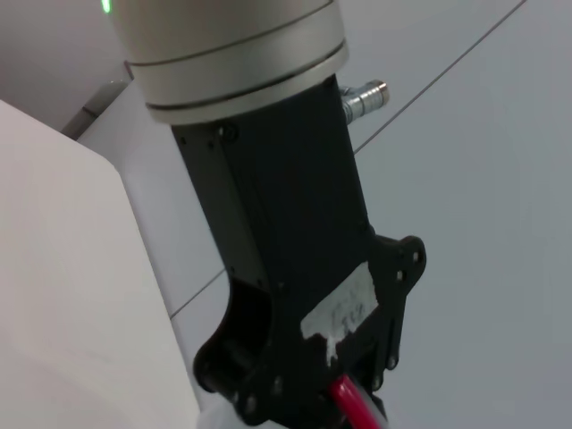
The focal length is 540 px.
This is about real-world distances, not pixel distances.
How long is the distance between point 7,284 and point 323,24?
416 millimetres

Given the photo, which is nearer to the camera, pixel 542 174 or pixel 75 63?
pixel 542 174

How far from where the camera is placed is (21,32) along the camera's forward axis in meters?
0.766

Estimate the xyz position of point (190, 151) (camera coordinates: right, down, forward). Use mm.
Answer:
(-24, -15, 130)

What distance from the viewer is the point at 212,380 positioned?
144 mm

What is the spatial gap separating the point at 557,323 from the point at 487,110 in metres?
0.202

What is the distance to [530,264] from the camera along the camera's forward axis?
1.372 feet

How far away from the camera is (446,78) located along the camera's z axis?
1.754 ft

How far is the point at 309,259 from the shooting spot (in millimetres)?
140

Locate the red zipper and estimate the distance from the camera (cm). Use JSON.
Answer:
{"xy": [357, 406], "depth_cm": 15.7}

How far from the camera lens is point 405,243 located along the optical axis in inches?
6.50

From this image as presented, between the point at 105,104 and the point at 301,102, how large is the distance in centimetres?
86.1

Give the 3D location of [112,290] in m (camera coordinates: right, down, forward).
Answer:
(-0.185, 0.076, 0.559)

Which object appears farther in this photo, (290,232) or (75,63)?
(75,63)

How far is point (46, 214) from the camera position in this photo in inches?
21.81

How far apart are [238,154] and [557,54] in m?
0.450

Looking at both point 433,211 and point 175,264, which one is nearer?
point 433,211

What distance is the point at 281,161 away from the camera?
0.128 metres
